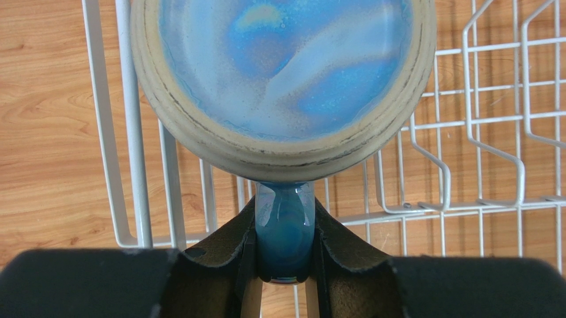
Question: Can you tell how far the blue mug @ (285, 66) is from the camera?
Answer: about 7.5 centimeters

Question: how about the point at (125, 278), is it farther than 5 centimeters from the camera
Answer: no

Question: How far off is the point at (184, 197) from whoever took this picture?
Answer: about 24.9 centimeters

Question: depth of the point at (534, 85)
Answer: about 20.7 centimeters

